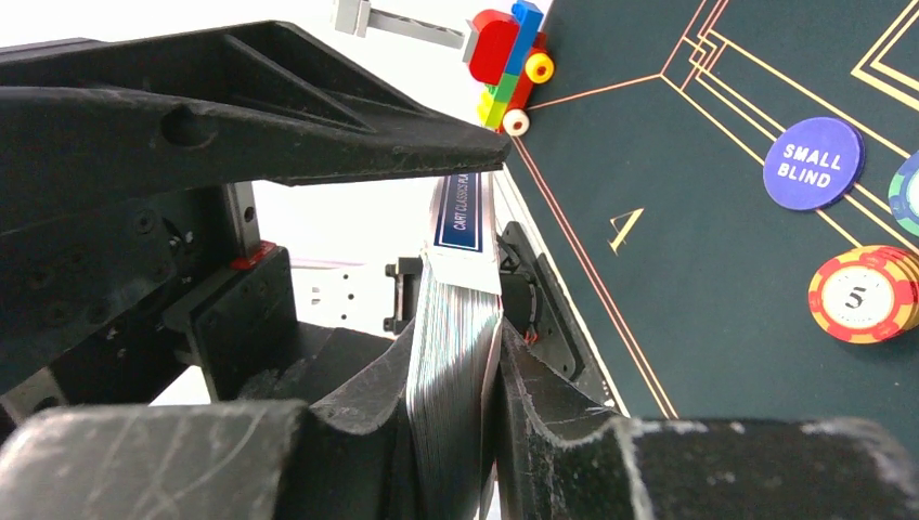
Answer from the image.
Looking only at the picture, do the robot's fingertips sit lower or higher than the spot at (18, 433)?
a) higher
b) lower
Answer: a
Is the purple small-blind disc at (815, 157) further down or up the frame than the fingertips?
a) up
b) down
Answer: a
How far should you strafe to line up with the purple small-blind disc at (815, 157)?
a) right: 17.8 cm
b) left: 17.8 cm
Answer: a
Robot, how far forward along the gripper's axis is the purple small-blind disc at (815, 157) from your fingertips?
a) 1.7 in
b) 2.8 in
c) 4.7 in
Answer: c
